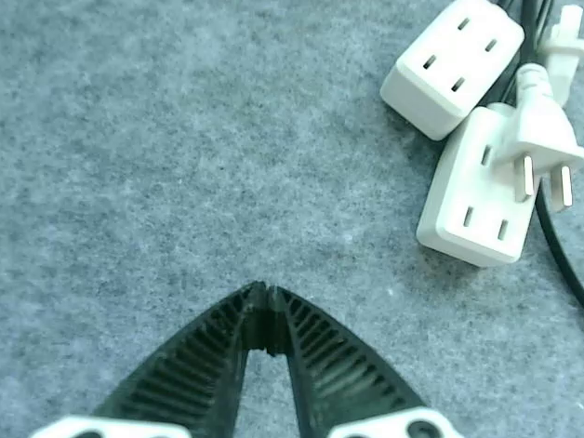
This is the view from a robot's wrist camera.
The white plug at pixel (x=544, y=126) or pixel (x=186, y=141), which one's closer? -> The white plug at pixel (x=544, y=126).
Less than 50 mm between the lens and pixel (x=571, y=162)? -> No.
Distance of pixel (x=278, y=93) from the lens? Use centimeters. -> 15.2 cm.
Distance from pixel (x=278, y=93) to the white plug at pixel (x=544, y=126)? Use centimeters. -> 8.7 cm.
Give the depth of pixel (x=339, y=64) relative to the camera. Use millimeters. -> 155 mm.
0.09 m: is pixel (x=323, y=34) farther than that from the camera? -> Yes.
